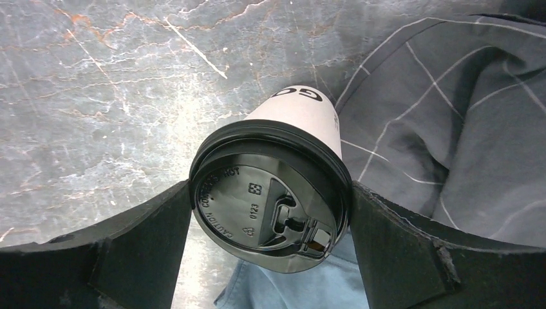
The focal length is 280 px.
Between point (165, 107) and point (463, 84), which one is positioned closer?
point (463, 84)

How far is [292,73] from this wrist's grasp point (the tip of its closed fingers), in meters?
0.123

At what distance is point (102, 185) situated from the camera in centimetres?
29.3

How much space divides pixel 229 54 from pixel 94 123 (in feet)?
0.497

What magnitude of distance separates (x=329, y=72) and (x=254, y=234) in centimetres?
15.4

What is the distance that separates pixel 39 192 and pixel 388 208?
363 millimetres

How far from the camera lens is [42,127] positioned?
0.905ft

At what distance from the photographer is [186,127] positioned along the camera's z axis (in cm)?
26.1

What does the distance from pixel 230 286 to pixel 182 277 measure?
8.4cm

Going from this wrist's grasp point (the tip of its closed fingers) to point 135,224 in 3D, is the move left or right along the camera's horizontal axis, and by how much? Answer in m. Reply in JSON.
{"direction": "left", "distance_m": 0.041}

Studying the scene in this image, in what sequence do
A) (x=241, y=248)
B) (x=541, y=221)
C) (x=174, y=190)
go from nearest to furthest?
(x=174, y=190) → (x=241, y=248) → (x=541, y=221)

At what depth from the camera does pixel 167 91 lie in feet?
0.824

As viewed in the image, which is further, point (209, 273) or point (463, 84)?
point (209, 273)

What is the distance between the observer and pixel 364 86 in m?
0.212

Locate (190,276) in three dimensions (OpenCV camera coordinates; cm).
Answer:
(-9.5, 14.2, 32.6)

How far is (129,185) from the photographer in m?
0.290

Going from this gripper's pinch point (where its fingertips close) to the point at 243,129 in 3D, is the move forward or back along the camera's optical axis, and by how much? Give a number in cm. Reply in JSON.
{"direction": "back", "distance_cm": 2.1}

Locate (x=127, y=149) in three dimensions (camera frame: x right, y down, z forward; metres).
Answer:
(-0.144, -0.006, 0.276)

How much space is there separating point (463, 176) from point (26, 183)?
420 millimetres

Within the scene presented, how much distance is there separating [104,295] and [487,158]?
0.717 ft

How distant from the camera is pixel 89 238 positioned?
0.074 meters

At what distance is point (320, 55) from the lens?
0.228m

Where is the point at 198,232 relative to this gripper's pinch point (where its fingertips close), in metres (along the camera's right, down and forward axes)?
(-0.078, 0.067, 0.153)

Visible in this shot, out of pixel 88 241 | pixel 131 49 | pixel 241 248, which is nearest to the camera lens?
pixel 88 241

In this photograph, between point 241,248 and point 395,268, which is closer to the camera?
point 395,268

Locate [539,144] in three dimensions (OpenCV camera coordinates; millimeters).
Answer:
(157, -6, 162)

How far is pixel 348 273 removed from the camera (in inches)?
9.62
